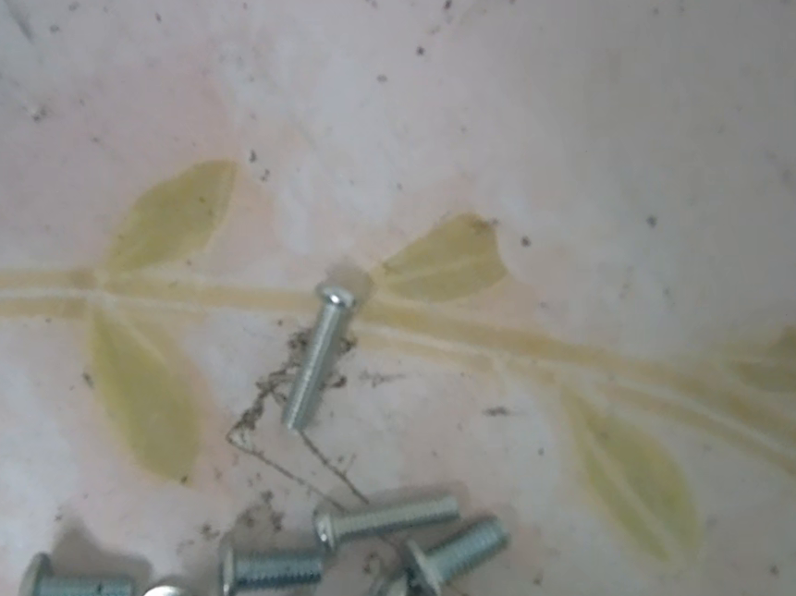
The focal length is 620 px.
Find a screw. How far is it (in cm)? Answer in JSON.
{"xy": [338, 298], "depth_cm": 10.2}
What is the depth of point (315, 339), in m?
0.10
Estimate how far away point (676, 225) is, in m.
0.10
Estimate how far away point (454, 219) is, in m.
0.10
